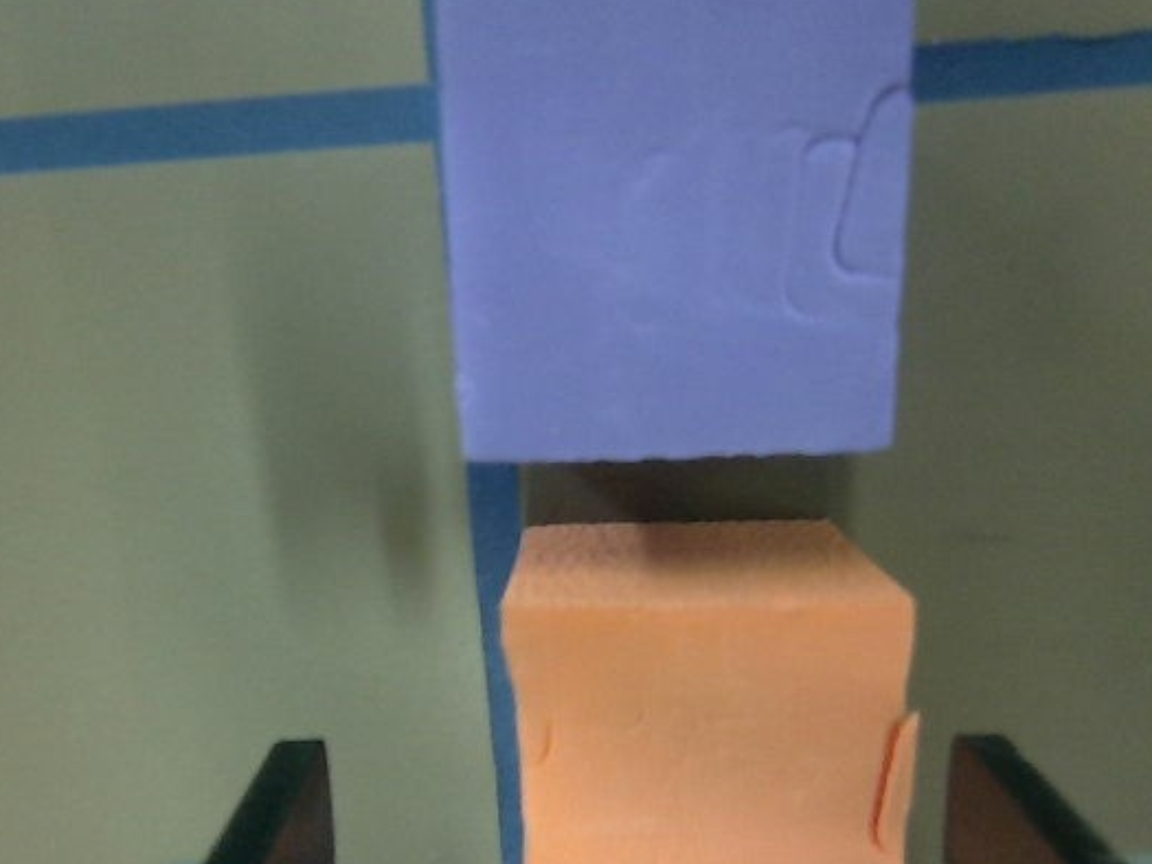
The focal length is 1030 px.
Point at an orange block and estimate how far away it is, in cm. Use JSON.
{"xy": [718, 733], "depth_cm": 14.9}
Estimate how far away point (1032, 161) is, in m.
0.18
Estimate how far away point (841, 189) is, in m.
0.13
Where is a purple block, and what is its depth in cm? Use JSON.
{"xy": [674, 163], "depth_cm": 13.0}
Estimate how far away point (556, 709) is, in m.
0.15
